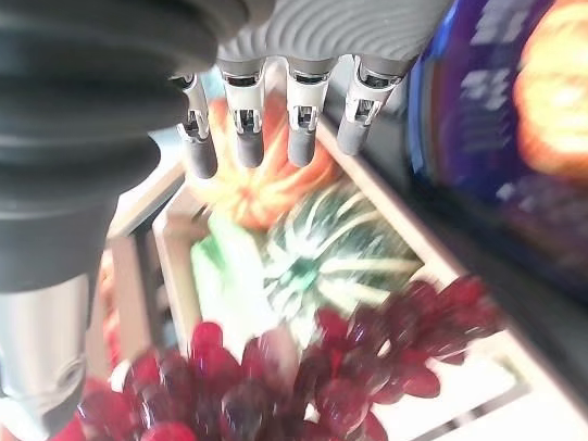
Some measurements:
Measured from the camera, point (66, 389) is 7 cm away.
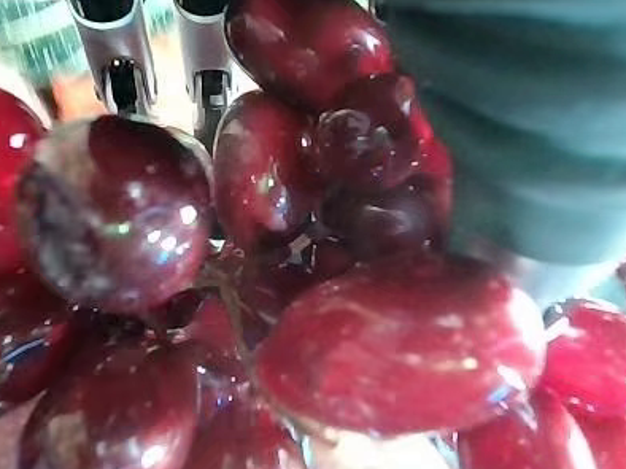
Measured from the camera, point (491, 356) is 7 cm away.
